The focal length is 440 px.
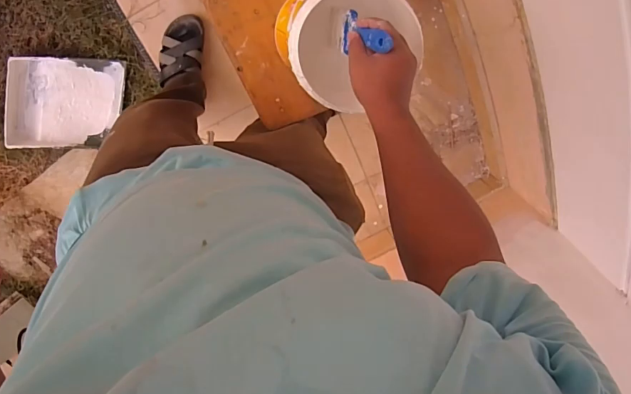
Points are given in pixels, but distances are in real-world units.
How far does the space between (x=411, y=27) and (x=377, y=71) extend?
0.14 metres

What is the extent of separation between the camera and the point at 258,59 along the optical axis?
0.71 m

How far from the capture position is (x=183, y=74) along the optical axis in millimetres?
1068

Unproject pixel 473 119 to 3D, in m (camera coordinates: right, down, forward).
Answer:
(0.517, -0.260, 1.361)

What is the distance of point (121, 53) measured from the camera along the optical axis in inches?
43.58

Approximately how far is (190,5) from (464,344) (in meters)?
1.08

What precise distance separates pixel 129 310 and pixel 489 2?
1.06 m

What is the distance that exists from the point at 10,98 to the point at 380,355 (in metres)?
1.28

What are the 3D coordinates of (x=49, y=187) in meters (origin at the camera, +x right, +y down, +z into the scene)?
(-0.850, -0.049, 1.231)

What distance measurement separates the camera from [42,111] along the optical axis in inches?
43.49

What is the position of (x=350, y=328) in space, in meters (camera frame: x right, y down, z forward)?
(0.017, 0.060, 0.195)

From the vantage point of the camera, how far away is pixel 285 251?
26.0cm

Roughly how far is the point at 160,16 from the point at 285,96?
0.53m

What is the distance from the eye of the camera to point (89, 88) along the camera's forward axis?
1.13 meters

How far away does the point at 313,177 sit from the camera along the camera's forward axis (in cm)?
58.9

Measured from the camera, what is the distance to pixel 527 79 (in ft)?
3.21

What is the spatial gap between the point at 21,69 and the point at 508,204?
1574mm

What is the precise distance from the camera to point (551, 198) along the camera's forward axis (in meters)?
1.15
